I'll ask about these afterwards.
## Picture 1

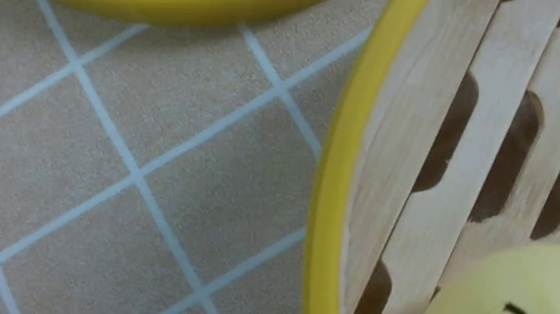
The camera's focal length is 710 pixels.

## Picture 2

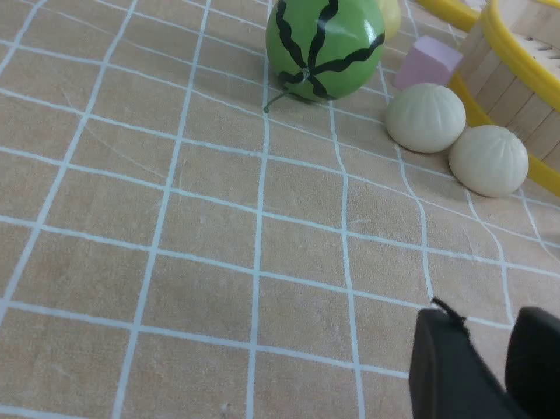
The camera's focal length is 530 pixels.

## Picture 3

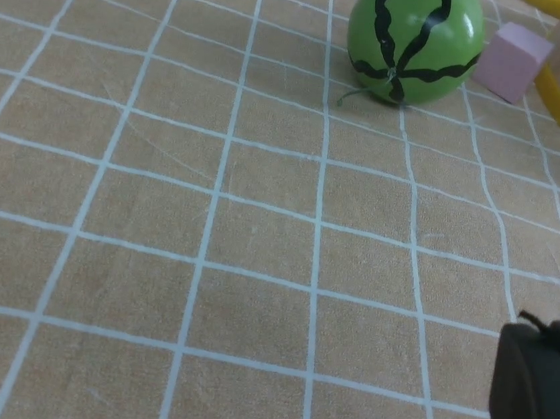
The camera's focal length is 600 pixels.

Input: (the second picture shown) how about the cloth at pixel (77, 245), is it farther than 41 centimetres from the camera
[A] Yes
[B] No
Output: [B]
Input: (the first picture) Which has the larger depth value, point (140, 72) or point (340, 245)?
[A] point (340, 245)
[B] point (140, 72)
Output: [B]
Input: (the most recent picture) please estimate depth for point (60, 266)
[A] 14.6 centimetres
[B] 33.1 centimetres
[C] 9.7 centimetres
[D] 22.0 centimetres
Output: [D]
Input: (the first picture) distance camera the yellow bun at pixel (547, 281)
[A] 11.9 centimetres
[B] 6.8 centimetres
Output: [A]
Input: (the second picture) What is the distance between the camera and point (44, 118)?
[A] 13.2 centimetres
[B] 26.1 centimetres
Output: [B]
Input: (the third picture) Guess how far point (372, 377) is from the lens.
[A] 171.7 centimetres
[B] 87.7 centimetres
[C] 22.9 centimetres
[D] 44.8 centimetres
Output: [C]
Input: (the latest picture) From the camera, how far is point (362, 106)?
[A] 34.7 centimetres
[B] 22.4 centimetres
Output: [A]
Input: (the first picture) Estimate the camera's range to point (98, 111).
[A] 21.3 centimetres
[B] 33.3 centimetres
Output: [A]
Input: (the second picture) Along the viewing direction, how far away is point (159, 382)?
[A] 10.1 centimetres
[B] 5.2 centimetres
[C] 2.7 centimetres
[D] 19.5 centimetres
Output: [D]
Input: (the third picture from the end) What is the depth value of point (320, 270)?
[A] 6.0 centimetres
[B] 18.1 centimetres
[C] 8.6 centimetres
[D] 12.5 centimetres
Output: [D]
